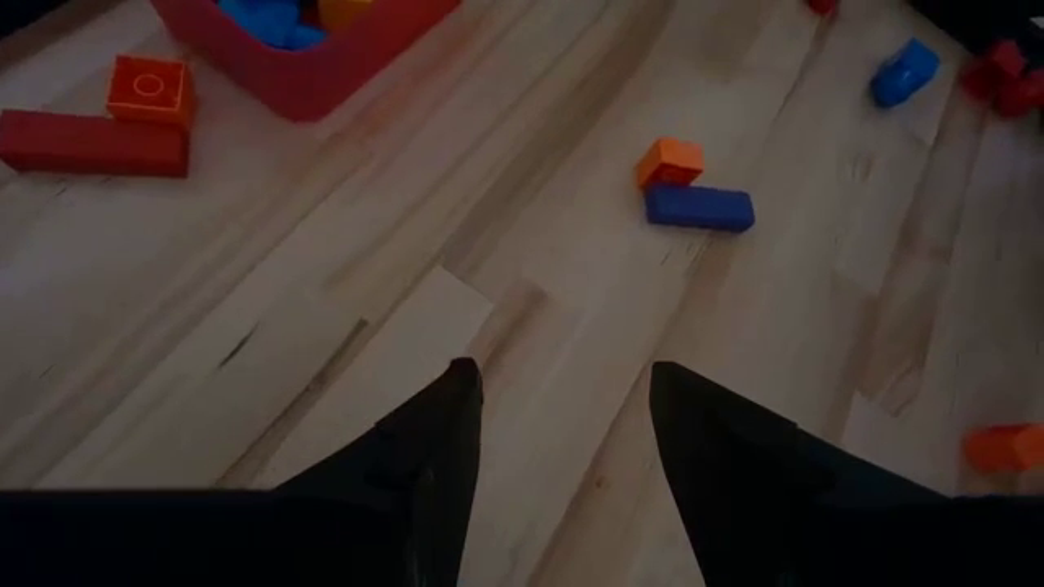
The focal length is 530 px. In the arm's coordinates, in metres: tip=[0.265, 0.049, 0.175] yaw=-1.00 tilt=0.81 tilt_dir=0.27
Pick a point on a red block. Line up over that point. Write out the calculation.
Red block: at (62, 144)
Where the gripper would land: (443, 471)
Offset right in the image ≈ -0.199 m
Offset up in the image ≈ 0.143 m
Image right, in the arm's axes = (cos(yaw), sin(yaw)) = (cos(-1.00), sin(-1.00)) = (0.540, -0.841)
Image up, in the arm's axes = (-sin(yaw), cos(yaw)) = (0.841, 0.540)
Move = offset right × image right + offset up × image up = -0.199 × (0.540, -0.841) + 0.143 × (0.841, 0.540) = (0.013, 0.245) m
Target = tip + move = (0.265, 0.049) + (0.013, 0.245) = (0.278, 0.294) m
Distance to move = √(0.013² + 0.245²) = 0.245 m
Lined up before the move (within 0.02 m)? 0.245 ≥ 0.02, so no
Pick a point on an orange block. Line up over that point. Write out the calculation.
Orange block: at (150, 88)
Where the gripper would land: (443, 471)
Offset right in the image ≈ -0.168 m
Offset up in the image ≈ 0.180 m
Image right, in the arm's axes = (cos(yaw), sin(yaw)) = (cos(-1.00), sin(-1.00)) = (0.540, -0.841)
Image up, in the arm's axes = (-sin(yaw), cos(yaw)) = (0.841, 0.540)
Move = offset right × image right + offset up × image up = -0.168 × (0.540, -0.841) + 0.180 × (0.841, 0.540) = (0.061, 0.238) m
Target = tip + move = (0.265, 0.049) + (0.061, 0.238) = (0.326, 0.287) m
Distance to move = √(0.061² + 0.238²) = 0.246 m
Lined up before the move (within 0.02 m)? 0.246 ≥ 0.02, so no
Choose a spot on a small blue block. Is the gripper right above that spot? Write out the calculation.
Small blue block: at (712, 209)
Where the gripper would land: (443, 471)
Offset right in the image ≈ 0.163 m
Offset up in the image ≈ 0.169 m
Image right, in the arm's axes = (cos(yaw), sin(yaw)) = (cos(-1.00), sin(-1.00)) = (0.540, -0.841)
Image up, in the arm's axes = (-sin(yaw), cos(yaw)) = (0.841, 0.540)
Move = offset right × image right + offset up × image up = 0.163 × (0.540, -0.841) + 0.169 × (0.841, 0.540) = (0.230, -0.046) m
Target = tip + move = (0.265, 0.049) + (0.230, -0.046) = (0.495, 0.003) m
Distance to move = √(0.230² + (-0.046)²) = 0.235 m
Lined up (within 0.02 m)? 0.235 ≥ 0.02, so no
